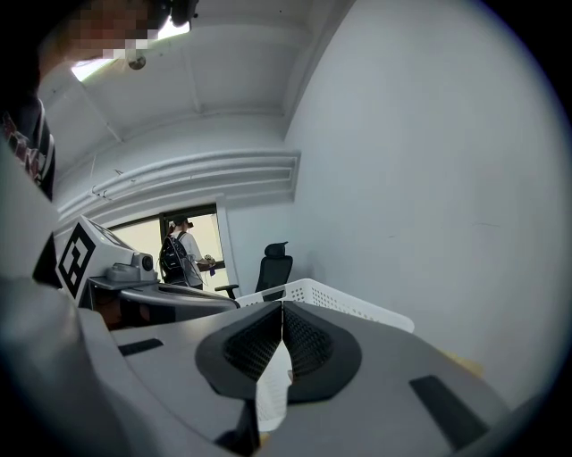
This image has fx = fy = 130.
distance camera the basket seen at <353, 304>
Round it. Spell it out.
twenty-six centimetres
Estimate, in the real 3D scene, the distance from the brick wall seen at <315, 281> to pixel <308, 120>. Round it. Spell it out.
can't see any brick wall
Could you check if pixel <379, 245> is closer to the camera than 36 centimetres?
no
